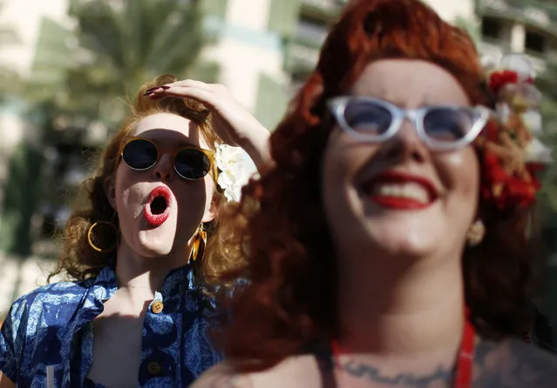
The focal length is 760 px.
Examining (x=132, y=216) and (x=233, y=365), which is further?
(x=132, y=216)

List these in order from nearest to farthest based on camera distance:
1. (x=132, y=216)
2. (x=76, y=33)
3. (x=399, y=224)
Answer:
1. (x=399, y=224)
2. (x=132, y=216)
3. (x=76, y=33)

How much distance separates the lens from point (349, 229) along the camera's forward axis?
135 cm

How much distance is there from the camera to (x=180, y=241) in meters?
2.40

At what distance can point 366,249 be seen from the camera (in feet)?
4.36

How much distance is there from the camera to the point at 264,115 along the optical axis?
61.0 ft

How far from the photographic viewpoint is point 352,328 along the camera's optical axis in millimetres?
1403

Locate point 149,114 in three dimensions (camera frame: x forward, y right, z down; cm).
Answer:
(253, -43, -26)

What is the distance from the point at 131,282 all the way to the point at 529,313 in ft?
4.39

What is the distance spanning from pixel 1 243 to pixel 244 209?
1675cm

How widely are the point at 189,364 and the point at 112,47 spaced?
46.8 feet

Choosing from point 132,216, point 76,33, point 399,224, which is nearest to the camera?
point 399,224

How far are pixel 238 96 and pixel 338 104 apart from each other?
17605mm

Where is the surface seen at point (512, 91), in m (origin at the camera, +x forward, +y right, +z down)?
(1.41, 0.43, -0.19)

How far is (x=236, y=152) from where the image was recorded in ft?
8.16

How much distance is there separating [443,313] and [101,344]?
132cm

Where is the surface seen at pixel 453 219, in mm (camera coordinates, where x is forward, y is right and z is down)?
(1337, 307, 45)

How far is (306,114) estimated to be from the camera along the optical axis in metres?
1.46

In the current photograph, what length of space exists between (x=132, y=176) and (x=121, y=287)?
1.22 ft

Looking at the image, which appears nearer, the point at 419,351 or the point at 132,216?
the point at 419,351

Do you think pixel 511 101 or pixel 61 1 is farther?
pixel 61 1

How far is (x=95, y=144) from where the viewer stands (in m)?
15.7

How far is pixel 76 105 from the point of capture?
608 inches
